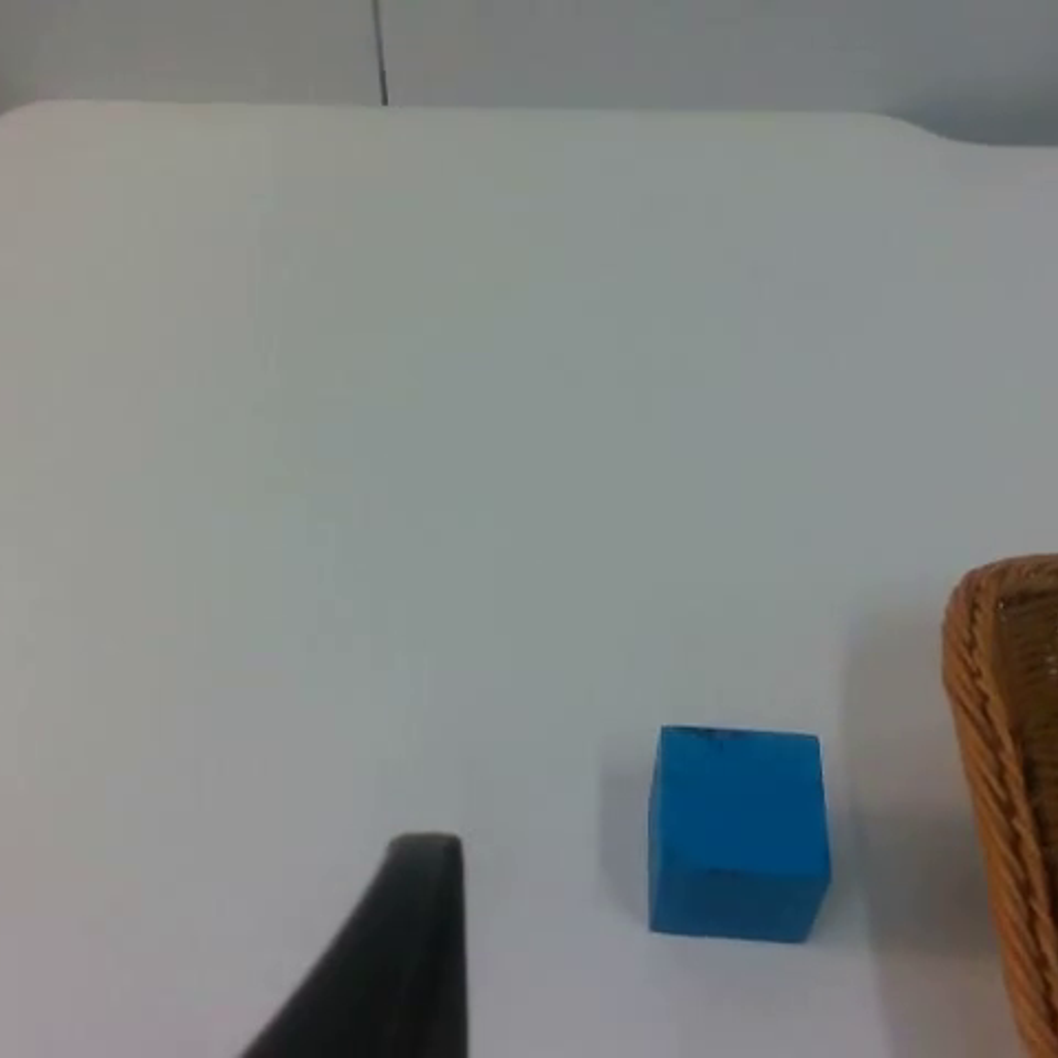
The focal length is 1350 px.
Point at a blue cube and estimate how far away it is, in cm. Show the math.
Position in the image: (741, 858)
Edges: (737, 938), (743, 731)
Apparent size = sqrt((743 - 737)**2 + (938 - 731)**2) = 207 px
Actual size ~ 6.5 cm
Distance from the camera = focal length * actual size / apparent size = 1350 * 6.5 / 207 = 42.4 cm
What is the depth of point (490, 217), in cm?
68.2
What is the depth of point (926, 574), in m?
0.53
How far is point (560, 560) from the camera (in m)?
0.53
